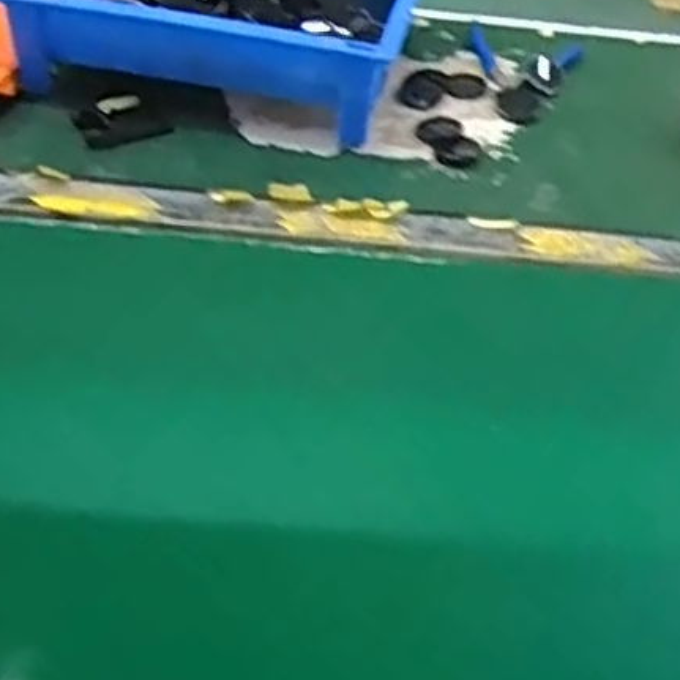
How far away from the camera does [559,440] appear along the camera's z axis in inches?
31.10

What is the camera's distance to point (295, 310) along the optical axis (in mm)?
773

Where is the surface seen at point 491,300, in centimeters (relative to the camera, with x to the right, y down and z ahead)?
(10.8, -2.9, 76.5)

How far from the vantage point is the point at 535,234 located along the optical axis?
2.479 feet

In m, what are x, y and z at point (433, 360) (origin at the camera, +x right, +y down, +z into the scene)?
(0.067, 0.013, 0.781)

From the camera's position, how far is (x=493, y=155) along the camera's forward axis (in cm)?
82.4

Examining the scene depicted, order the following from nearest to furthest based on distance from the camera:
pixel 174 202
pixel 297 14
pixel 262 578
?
1. pixel 262 578
2. pixel 174 202
3. pixel 297 14

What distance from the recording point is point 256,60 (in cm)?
85.3

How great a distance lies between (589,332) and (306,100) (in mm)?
306

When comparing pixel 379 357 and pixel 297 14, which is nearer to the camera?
pixel 379 357

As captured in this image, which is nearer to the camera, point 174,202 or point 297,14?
point 174,202

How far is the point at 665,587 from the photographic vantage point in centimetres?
69.5

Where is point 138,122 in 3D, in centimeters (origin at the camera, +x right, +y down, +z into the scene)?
(-15.8, -17.2, 84.7)

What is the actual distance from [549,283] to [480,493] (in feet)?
0.539

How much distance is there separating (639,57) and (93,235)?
1.630ft

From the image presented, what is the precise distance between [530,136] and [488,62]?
102 mm

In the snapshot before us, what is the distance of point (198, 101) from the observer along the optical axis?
0.867 metres

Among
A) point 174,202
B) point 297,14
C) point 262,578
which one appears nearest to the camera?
point 262,578

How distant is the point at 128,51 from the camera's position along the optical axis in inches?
33.87

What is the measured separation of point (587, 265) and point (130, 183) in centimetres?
34.7

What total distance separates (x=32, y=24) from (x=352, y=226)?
1.019ft

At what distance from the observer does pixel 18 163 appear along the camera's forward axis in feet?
2.687
